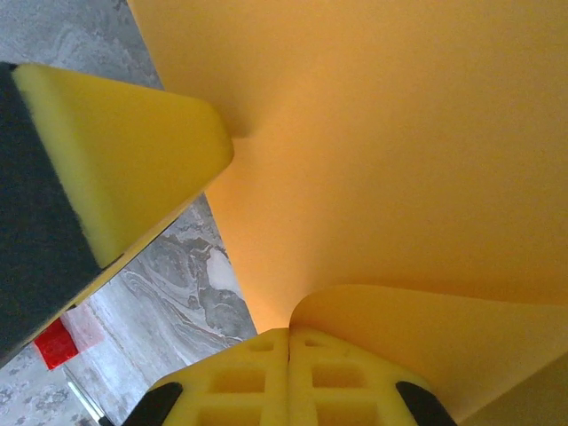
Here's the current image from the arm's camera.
Given 3.2 centimeters, is the spot at [459, 318] nearer the camera than that? No
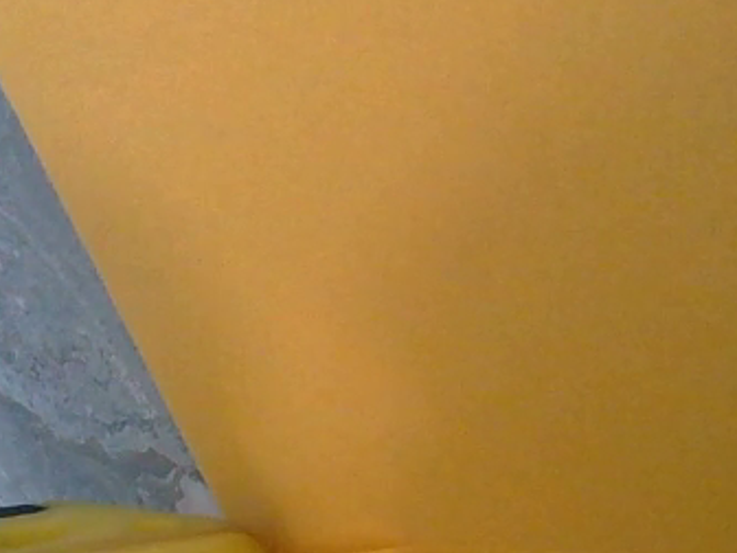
Given 8.8 centimeters, is the spot at [474, 88] nearer the camera than that? Yes
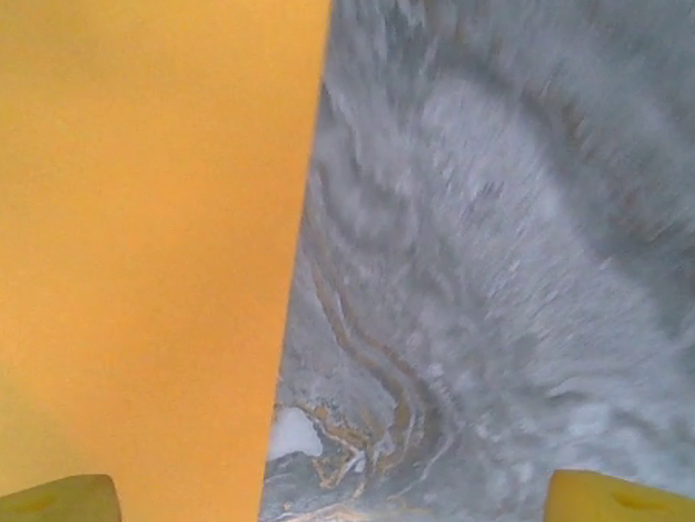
Given 8 centimeters, is the spot at [327, 148] nearer the camera than that? No
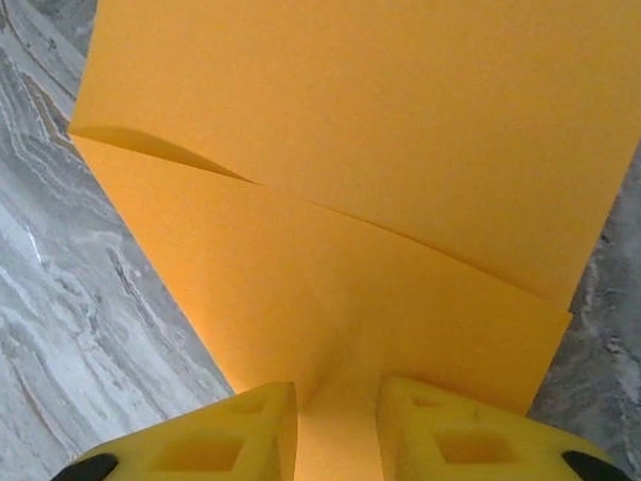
Given 20 centimeters, is the spot at [198, 100] nearer the camera than that? Yes
